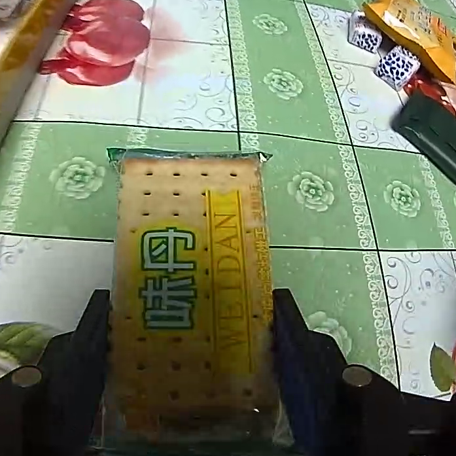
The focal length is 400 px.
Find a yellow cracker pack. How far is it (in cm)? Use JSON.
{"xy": [190, 276], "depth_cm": 11.3}
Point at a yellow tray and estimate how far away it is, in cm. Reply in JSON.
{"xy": [0, 93], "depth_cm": 14.8}
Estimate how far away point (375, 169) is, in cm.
18.6
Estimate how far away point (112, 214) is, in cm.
15.5
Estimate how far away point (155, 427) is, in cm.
9.2
